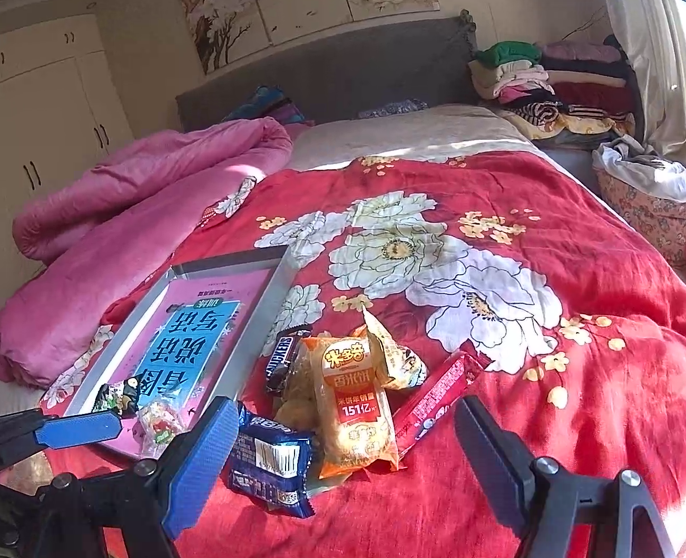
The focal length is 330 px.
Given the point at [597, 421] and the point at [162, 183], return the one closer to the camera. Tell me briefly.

The point at [597, 421], I think.

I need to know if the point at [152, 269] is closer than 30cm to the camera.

no

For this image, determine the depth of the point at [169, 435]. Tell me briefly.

I'd estimate 21.5cm.

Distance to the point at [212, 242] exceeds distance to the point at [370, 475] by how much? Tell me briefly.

Estimated 39.8cm.

